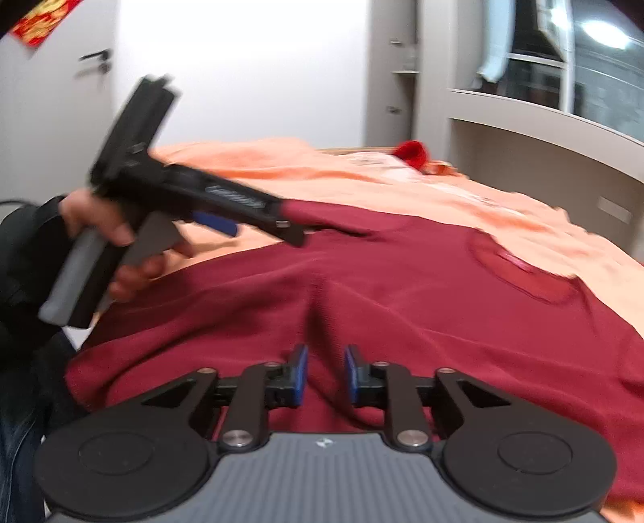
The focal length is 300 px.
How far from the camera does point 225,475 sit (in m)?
0.048

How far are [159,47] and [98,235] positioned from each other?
1596 millimetres

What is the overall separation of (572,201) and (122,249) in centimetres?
230.3

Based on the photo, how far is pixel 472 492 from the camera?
0.137 feet

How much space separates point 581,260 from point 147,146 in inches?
23.84

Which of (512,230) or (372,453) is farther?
(512,230)

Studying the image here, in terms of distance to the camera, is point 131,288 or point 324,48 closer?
point 131,288

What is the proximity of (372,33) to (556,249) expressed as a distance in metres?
2.027

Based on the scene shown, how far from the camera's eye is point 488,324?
0.240 metres

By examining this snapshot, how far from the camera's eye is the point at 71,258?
0.520ft

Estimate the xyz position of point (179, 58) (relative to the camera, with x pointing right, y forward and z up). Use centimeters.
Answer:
(-75.8, 109.7, 114.4)

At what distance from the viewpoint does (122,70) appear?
3.151ft

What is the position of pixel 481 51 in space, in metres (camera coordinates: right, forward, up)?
(1.117, 1.454, 1.634)

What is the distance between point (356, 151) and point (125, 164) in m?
1.087

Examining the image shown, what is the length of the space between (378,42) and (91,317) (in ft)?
7.545

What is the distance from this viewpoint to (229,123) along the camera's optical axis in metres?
1.462

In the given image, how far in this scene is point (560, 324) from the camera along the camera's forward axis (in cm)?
23.8

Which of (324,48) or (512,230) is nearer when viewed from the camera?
(512,230)

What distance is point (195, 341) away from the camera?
0.192 m

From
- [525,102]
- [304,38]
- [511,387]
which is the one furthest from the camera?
[304,38]

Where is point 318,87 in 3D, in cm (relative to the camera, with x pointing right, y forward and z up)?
(-4.8, 160.9, 121.0)

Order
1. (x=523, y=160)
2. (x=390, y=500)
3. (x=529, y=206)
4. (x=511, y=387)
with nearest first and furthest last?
(x=390, y=500), (x=511, y=387), (x=529, y=206), (x=523, y=160)

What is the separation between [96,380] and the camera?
0.513 feet
